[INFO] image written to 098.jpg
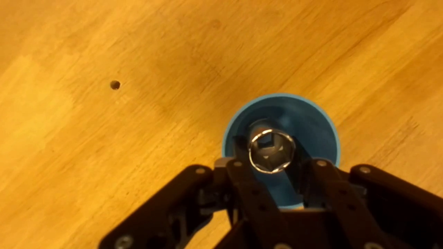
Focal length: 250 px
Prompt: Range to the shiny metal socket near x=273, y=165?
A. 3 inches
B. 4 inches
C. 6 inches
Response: C.

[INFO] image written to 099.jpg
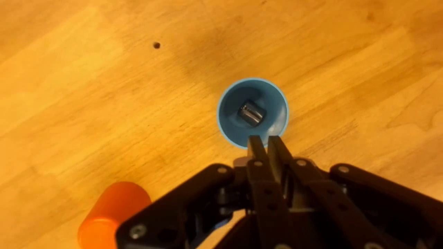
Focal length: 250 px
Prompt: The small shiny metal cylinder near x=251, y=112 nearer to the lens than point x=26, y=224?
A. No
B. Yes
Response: B.

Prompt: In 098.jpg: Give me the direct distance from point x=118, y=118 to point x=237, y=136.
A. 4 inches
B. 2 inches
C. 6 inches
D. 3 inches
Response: C.

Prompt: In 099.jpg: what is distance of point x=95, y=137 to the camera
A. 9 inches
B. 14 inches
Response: B.

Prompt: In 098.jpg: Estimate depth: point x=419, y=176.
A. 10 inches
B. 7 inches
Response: A.

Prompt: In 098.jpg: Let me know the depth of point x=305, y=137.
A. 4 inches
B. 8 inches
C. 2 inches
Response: B.

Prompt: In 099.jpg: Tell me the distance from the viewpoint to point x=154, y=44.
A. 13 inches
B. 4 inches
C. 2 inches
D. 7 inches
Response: A.

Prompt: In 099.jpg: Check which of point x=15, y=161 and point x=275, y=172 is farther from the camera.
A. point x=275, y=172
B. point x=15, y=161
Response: B.

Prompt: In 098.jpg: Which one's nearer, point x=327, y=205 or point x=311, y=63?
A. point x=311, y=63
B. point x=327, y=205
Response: B.

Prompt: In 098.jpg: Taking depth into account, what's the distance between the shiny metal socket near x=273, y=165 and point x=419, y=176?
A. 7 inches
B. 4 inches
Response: A.

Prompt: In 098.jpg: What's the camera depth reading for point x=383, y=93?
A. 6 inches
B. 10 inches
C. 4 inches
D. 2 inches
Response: B.

